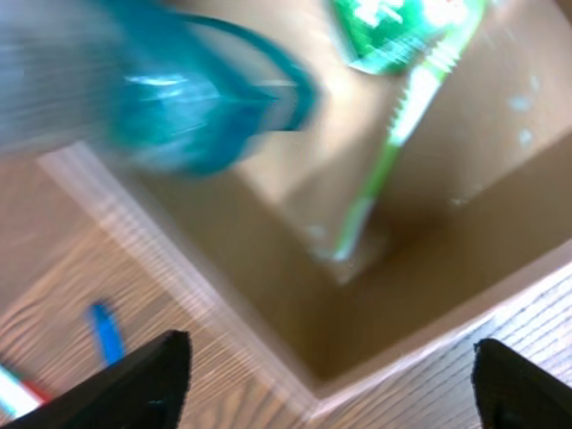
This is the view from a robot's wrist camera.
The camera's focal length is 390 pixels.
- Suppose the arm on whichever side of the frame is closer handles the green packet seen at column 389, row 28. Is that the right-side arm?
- yes
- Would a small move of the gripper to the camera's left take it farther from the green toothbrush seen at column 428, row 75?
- yes
